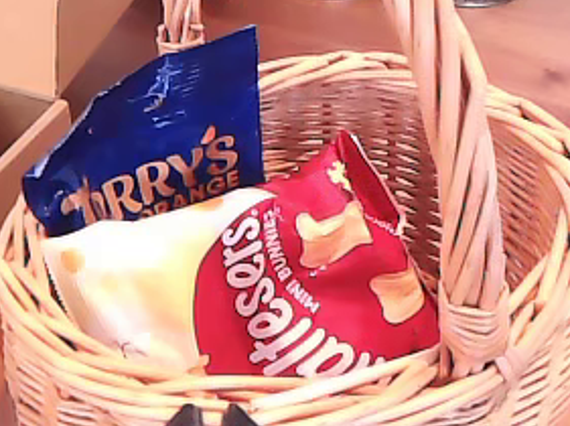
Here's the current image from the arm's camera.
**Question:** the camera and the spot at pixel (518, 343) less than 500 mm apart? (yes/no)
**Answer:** Yes

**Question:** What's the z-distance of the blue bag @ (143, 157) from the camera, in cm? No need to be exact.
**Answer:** 32 cm

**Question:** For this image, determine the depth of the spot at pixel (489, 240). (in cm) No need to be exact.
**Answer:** 23 cm

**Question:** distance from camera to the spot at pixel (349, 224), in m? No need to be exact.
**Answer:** 0.29 m

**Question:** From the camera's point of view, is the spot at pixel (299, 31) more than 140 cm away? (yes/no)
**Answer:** No

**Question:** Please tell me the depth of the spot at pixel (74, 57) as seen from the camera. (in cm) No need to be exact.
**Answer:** 46 cm

